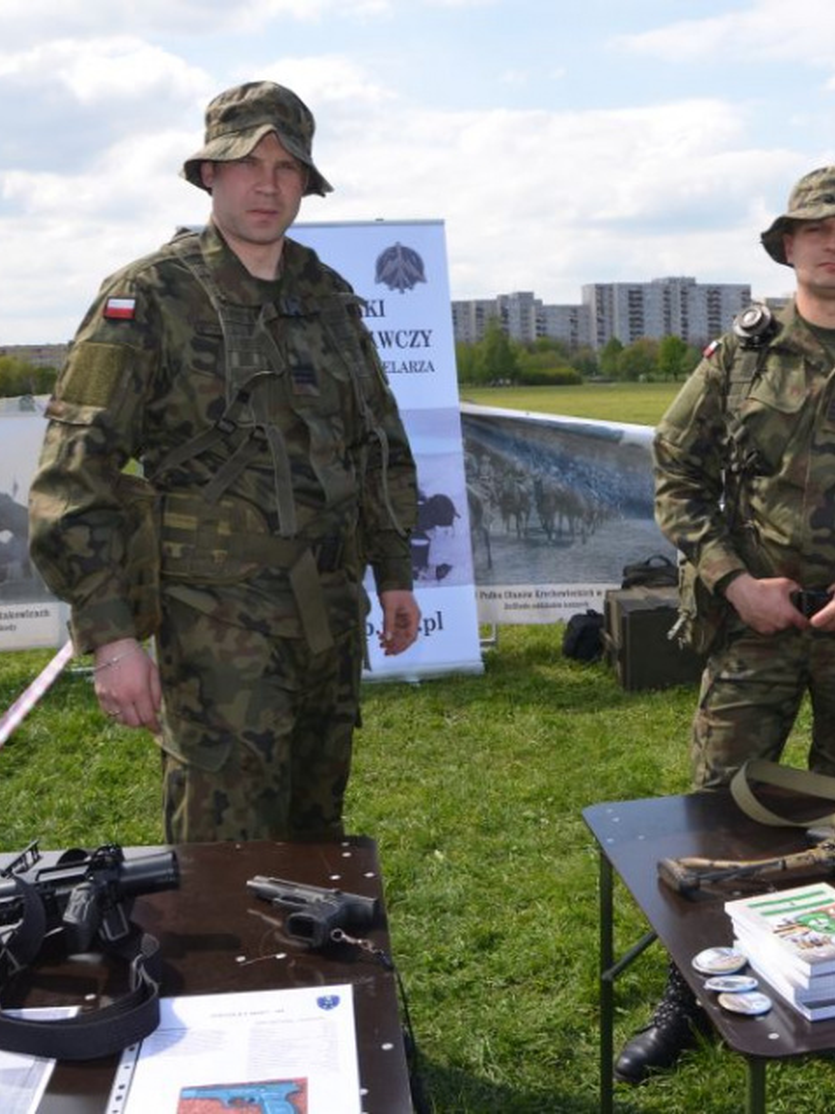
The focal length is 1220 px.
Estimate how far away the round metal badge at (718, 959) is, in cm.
193.3
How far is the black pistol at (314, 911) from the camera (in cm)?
193.3
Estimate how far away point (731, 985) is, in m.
1.875
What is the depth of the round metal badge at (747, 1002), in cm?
182.1
